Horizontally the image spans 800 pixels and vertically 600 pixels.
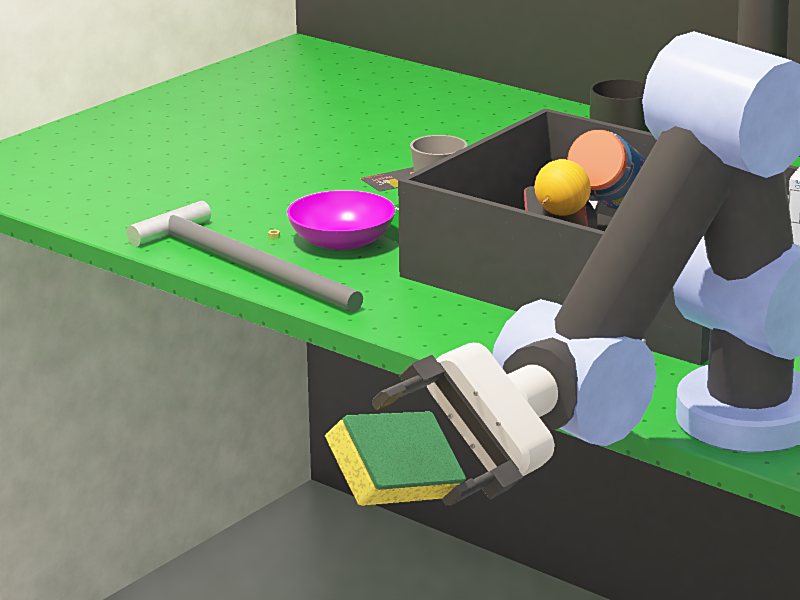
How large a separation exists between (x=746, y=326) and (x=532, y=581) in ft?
4.56

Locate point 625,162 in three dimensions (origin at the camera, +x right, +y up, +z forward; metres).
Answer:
(0.259, 0.158, 2.527)

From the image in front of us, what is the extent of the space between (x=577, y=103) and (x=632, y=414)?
3.455 ft

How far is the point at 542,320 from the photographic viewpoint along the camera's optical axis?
2.11m

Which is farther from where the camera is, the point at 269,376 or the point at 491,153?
the point at 269,376

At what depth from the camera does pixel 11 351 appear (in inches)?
122.04

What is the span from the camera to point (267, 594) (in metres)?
3.40

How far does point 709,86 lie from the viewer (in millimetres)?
1987

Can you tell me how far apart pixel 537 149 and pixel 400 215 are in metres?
0.27

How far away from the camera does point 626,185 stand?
255.1cm

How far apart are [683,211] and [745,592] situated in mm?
1294

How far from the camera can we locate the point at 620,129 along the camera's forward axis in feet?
8.68

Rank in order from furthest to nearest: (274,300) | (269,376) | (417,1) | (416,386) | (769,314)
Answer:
(269,376) > (417,1) > (274,300) > (769,314) > (416,386)

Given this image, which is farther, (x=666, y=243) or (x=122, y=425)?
(x=122, y=425)

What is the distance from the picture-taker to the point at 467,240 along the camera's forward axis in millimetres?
2465

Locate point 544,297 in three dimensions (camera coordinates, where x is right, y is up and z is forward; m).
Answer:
(0.159, 0.003, 2.425)

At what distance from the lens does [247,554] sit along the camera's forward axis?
11.505 ft
